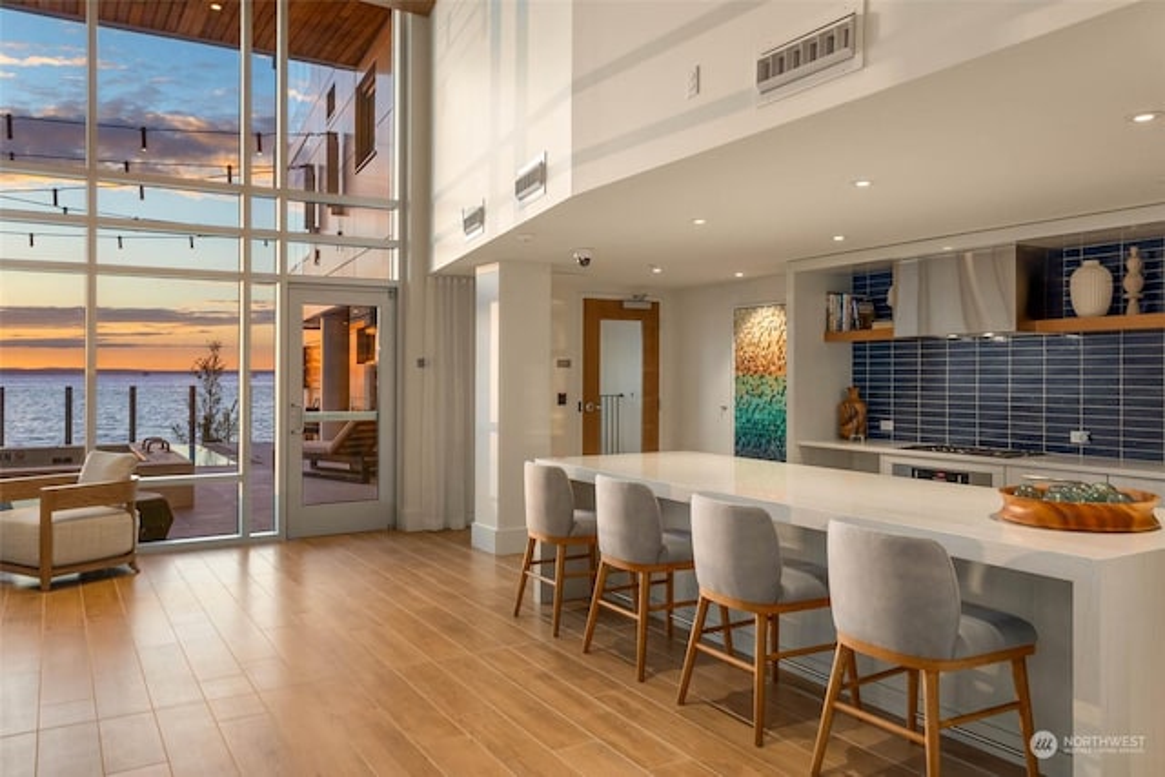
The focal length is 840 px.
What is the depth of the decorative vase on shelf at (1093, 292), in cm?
510.9
